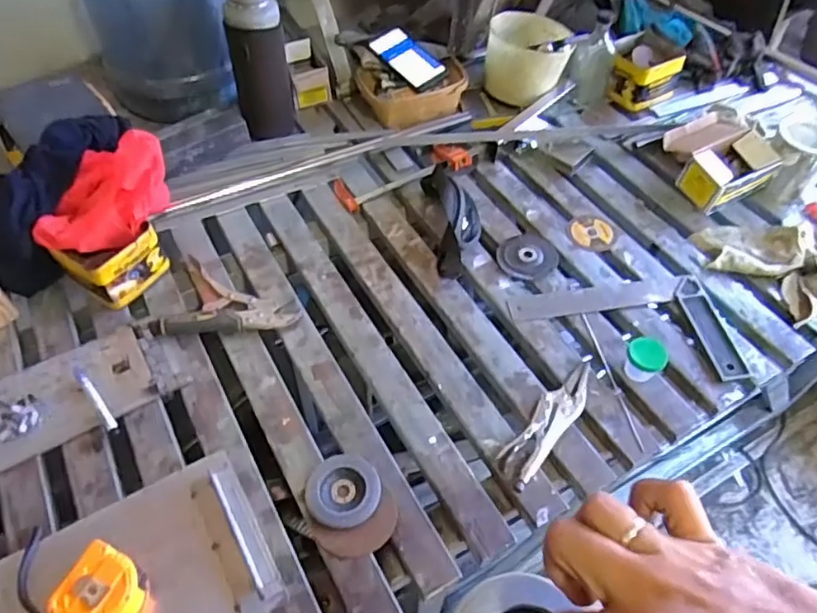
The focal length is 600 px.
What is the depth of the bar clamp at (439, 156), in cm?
106.6
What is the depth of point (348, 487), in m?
0.713
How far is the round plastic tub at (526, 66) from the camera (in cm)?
117.8
